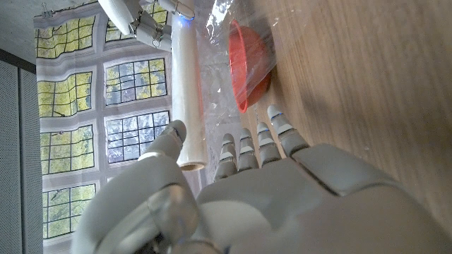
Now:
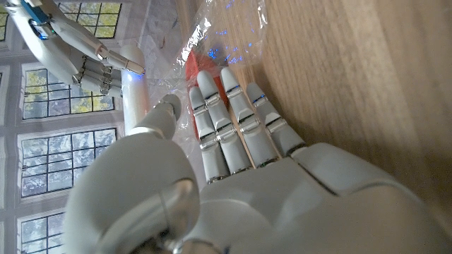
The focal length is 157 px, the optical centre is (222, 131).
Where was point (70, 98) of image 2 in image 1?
[135, 87]
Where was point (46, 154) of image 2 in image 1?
[122, 132]
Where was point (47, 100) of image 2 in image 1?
[120, 90]
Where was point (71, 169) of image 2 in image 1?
[138, 144]
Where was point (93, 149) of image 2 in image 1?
[153, 128]
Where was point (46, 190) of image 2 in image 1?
[123, 159]
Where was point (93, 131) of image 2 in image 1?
[152, 113]
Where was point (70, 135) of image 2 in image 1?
[136, 116]
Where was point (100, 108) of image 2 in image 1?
[156, 94]
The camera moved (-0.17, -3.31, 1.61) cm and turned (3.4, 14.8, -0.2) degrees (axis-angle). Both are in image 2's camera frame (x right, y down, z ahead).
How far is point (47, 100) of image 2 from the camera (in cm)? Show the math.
Same point in image 1: (120, 90)
Lens distortion: small
With the camera's turn undone = (120, 90) rotated by (-3.4, -14.8, 0.2) degrees = (52, 91)
Parallax in y = 91 - 100 = -9 px, too small to triangulate
Estimated depth ~ 54.0 cm
